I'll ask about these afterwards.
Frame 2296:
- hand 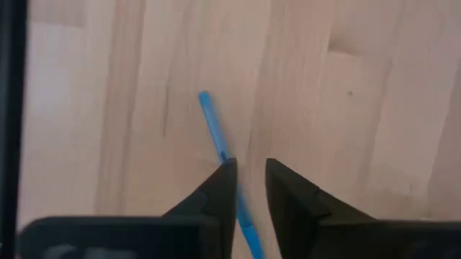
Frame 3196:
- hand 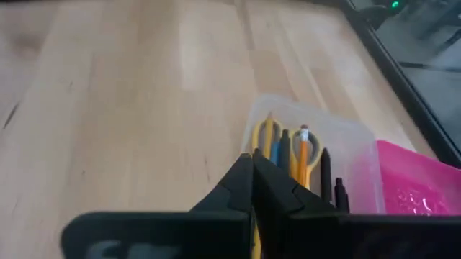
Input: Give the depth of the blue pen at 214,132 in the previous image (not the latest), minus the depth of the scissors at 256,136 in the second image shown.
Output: -5.7 centimeters
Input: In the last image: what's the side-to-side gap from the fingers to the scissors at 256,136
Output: right: 1.6 centimeters
